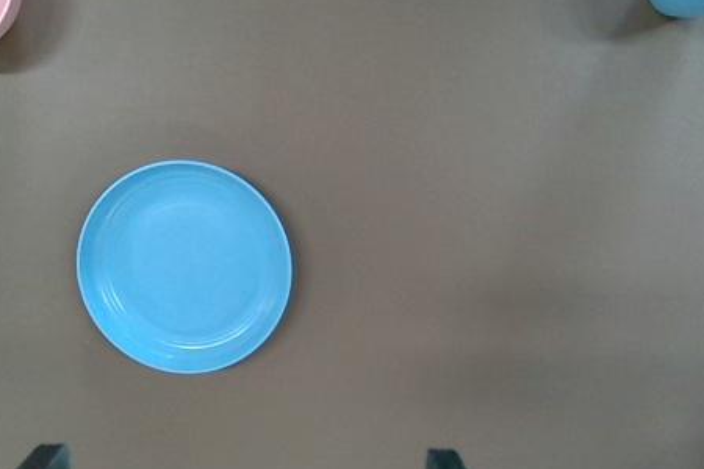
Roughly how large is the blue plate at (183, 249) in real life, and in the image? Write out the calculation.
Real span ≈ 20.0 cm
Opposite edges: (77, 267), (291, 267)
Apparent span = 291 - 77 = 214 px
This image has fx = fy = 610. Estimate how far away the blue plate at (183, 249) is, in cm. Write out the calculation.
Distance from the camera = focal length * real span / apparent span = 610 * 20.0 / 214 = 57.0 cm
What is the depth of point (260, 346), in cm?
58.5
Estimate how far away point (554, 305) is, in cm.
56.7
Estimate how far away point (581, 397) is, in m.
0.579
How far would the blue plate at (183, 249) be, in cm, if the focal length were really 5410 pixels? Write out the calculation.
Distance from the camera = focal length * real span / apparent span = 5410 * 20.0 / 214 = 505.6 cm
